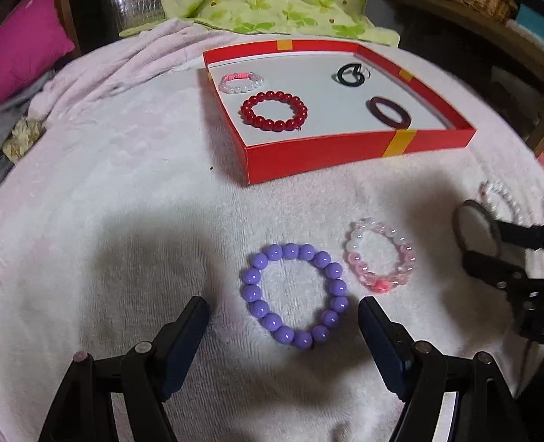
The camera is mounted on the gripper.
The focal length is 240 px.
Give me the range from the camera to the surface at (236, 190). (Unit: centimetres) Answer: Around 15.9 centimetres.
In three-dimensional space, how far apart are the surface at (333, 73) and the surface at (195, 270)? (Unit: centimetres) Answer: The distance is about 29.0 centimetres.
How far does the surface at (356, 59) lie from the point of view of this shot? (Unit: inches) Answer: 12.3 inches.
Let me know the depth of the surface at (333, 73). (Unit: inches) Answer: Roughly 10.3 inches.
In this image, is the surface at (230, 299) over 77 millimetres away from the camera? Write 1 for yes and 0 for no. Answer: 1
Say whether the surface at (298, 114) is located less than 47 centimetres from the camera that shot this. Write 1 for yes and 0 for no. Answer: 1
